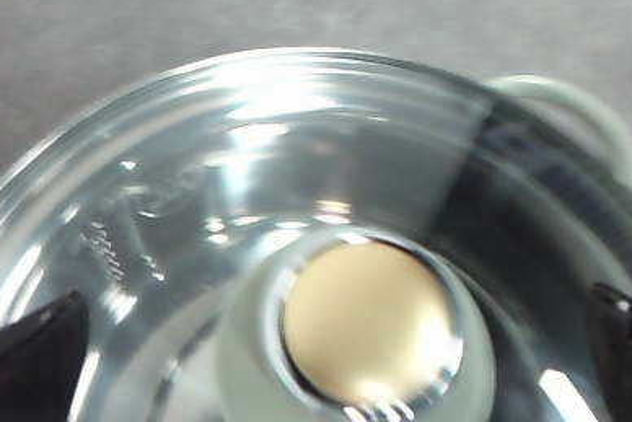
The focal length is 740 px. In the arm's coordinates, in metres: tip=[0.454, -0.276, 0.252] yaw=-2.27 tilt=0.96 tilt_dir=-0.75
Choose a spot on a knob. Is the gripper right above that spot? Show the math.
Knob: pixel (357, 383)
Going straight down, the gripper lands at: (327, 379)
Offset right in the image ~ 0.007 m
Offset up in the image ~ -0.001 m
Image right, in the arm's axes = (cos(yaw), sin(yaw)) = (cos(-2.27), sin(-2.27)) = (-0.644, -0.765)
Image up, in the arm's axes = (-sin(yaw), cos(yaw)) = (0.765, -0.644)
Move = offset right * image right + offset up * image up = 0.007 * (-0.644, -0.765) + (-0.001) * (0.765, -0.644) = (-0.005, -0.005) m
Goal = tip + move = (0.454, -0.276) + (-0.005, -0.005) = (0.449, -0.281) m
Distance to move = sqrt((-0.005)**2 + (-0.005)**2) = 0.007 m
Lined up (within 0.02 m)? 0.007 < 0.02, so yes
